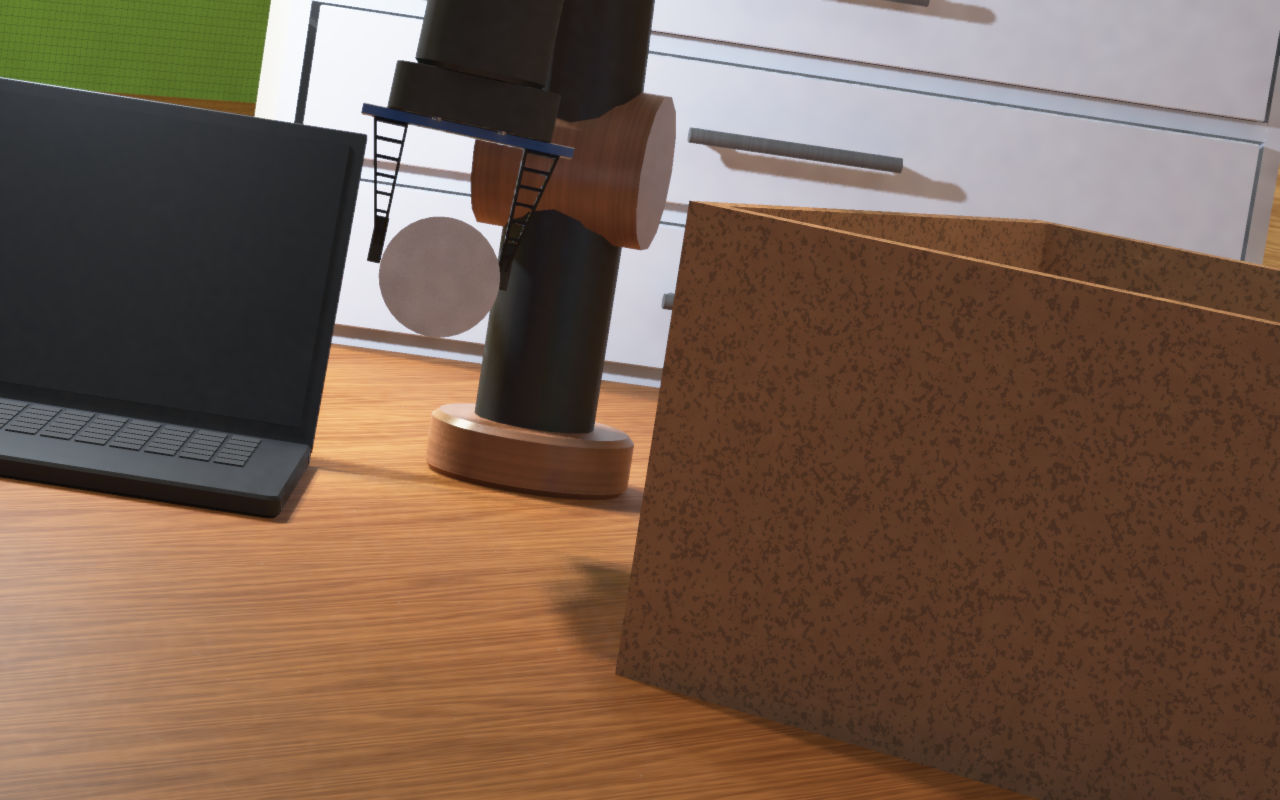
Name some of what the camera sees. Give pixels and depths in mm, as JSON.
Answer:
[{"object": "bottle", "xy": [439, 276], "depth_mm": 2204}]

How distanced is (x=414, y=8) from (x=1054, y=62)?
459mm

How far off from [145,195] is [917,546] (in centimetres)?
78.1

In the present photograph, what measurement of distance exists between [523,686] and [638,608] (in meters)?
0.082

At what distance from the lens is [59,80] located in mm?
5232

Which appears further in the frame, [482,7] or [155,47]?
[155,47]

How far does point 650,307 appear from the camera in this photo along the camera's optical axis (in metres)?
3.164

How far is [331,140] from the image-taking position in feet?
8.539

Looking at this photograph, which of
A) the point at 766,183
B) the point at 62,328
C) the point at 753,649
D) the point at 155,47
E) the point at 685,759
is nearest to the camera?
the point at 685,759

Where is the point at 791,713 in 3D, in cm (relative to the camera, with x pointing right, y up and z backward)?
(6.7, -13.9, -198.3)

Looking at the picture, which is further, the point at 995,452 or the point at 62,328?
the point at 62,328

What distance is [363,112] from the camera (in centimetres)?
230.6

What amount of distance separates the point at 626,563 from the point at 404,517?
0.128 meters

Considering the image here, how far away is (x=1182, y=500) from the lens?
1.863 metres

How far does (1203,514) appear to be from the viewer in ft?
6.092

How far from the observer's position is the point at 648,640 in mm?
2030

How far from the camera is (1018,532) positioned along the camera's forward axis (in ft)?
6.271

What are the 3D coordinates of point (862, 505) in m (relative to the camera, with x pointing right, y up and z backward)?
(0.098, -0.046, -1.960)
